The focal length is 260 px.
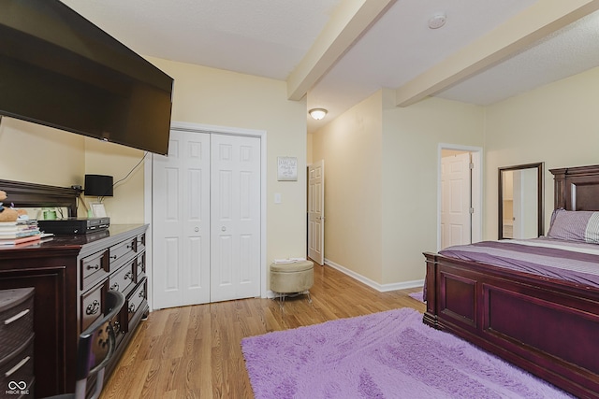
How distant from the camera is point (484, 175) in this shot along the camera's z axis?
14.0 feet

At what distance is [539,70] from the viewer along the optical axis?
10.3ft

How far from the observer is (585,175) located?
10.1 feet

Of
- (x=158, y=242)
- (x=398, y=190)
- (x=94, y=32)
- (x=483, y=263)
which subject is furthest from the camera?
(x=398, y=190)

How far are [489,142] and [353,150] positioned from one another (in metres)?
2.18

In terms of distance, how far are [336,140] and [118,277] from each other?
3.91m

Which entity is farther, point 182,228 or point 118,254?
point 182,228

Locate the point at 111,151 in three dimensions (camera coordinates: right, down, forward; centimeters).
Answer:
(-192, -49, 271)

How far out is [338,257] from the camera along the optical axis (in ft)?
15.4

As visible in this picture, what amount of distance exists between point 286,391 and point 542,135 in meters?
4.43

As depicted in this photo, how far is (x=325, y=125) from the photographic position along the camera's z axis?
5289 mm

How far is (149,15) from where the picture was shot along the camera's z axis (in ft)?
7.23

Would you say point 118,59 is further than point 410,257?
No

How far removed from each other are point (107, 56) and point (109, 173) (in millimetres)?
1378

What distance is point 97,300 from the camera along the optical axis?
154 cm

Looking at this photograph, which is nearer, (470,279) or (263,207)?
(470,279)

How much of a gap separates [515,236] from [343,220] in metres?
2.50

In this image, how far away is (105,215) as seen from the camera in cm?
254

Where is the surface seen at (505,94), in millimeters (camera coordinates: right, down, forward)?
(3006, -1527, 3850)

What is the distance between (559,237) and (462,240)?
1.65 metres

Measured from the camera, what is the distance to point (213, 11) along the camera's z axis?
2146 mm

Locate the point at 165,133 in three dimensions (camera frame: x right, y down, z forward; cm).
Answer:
(-120, -60, 237)

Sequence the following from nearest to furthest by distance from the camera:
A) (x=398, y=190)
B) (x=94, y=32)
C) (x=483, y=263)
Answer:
(x=94, y=32), (x=483, y=263), (x=398, y=190)
